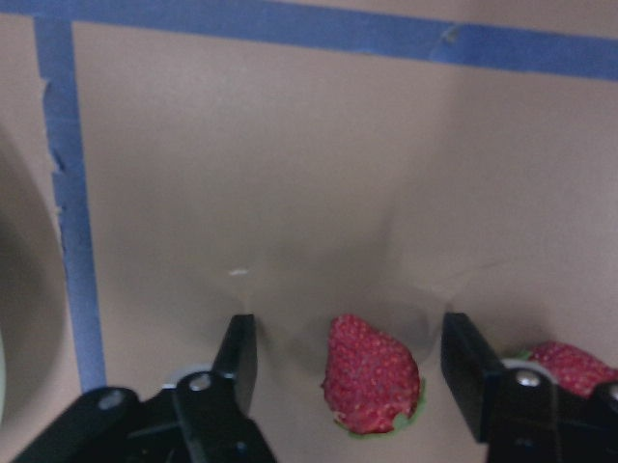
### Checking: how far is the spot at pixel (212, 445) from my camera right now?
It's roughly 7.9 centimetres from the lens.

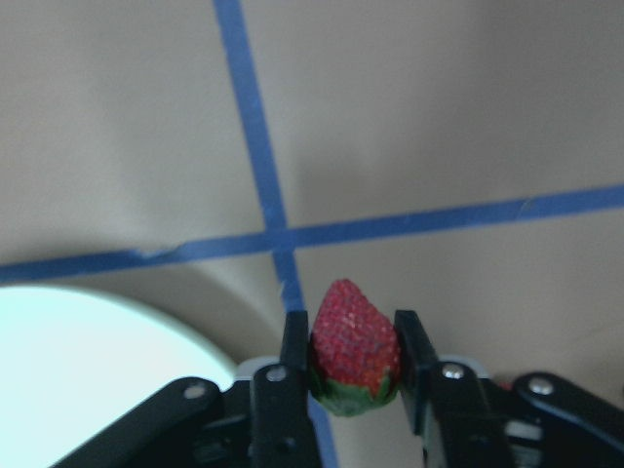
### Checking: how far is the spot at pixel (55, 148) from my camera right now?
It's roughly 18.2 centimetres from the lens.

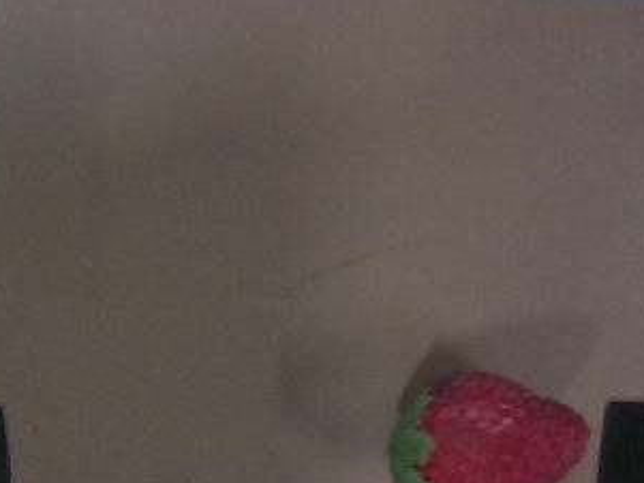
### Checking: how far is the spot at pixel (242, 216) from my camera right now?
It's roughly 20.4 centimetres from the lens.

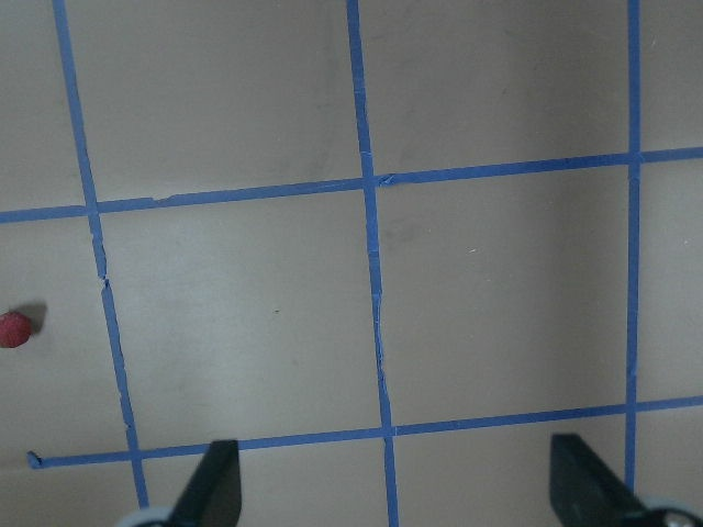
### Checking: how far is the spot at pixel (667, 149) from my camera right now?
It's roughly 45.4 centimetres from the lens.

